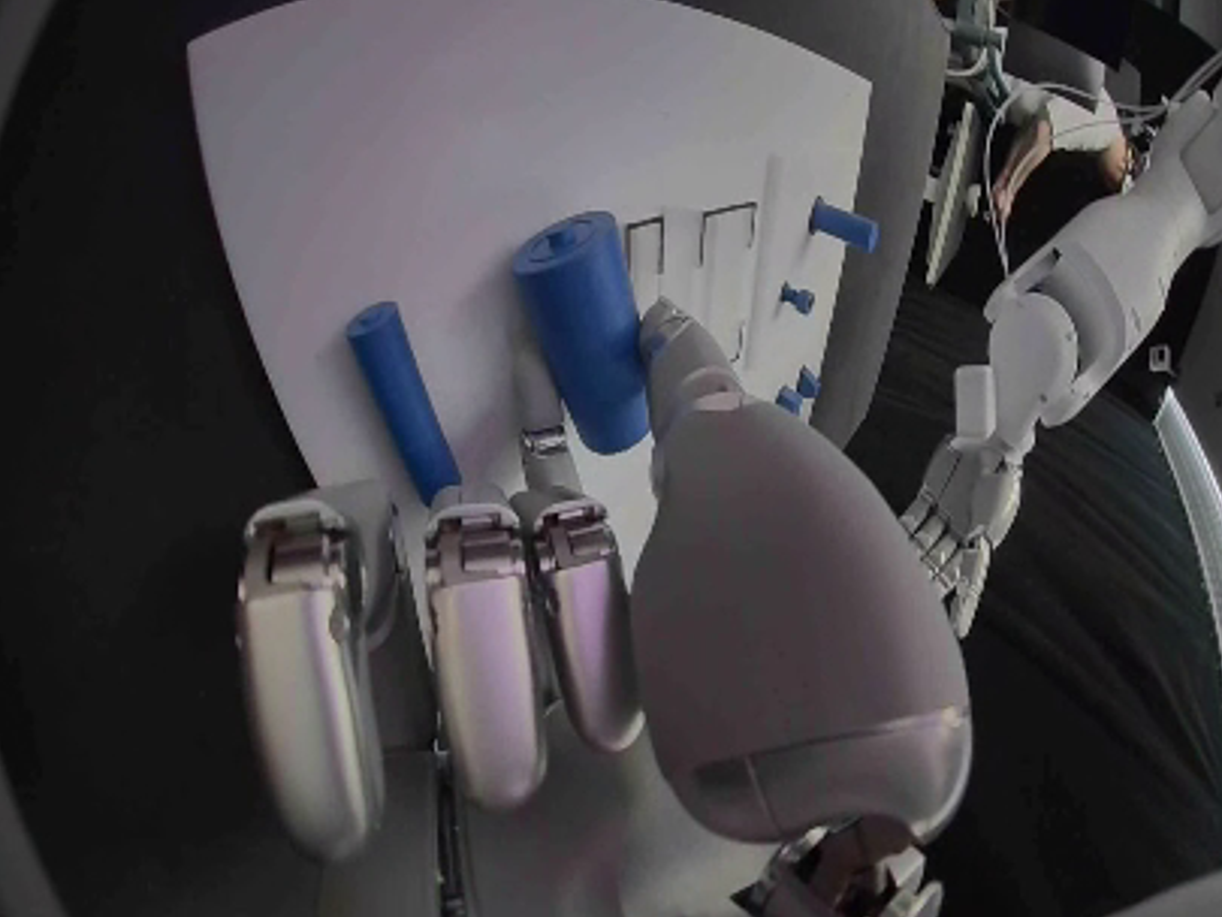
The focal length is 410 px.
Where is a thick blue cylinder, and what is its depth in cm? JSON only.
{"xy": [583, 324], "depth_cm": 11.7}
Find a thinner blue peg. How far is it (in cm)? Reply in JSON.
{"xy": [405, 402], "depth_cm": 9.7}
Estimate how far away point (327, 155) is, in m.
0.068
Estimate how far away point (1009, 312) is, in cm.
25.1
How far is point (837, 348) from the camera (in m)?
0.434
